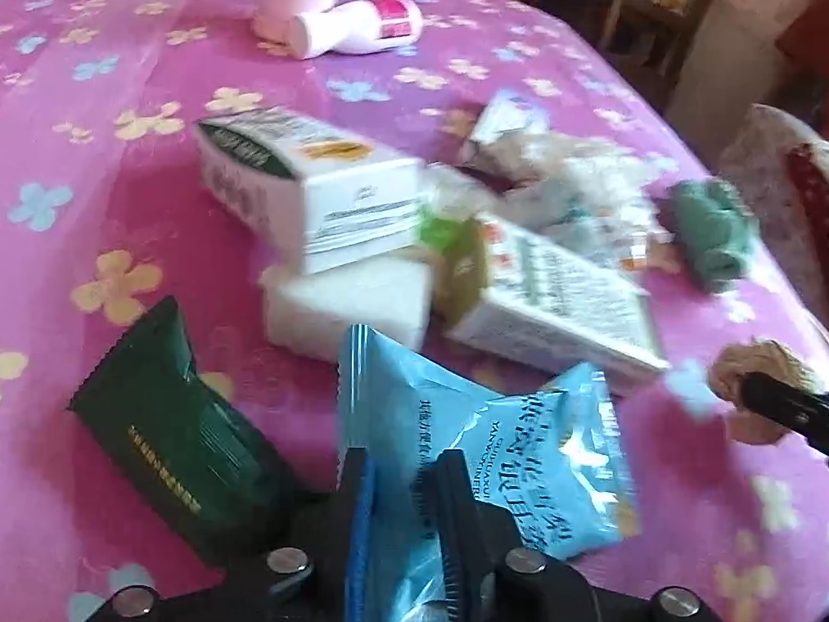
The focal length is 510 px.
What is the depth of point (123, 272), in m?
0.195
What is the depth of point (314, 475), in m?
0.169
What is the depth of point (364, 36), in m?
0.353
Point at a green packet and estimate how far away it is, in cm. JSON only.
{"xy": [206, 470], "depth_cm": 13.4}
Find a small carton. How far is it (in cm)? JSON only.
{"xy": [325, 193], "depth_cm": 15.4}
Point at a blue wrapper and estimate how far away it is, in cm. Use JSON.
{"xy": [542, 455], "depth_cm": 15.3}
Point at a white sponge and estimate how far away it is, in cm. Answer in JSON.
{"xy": [384, 293], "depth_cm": 17.8}
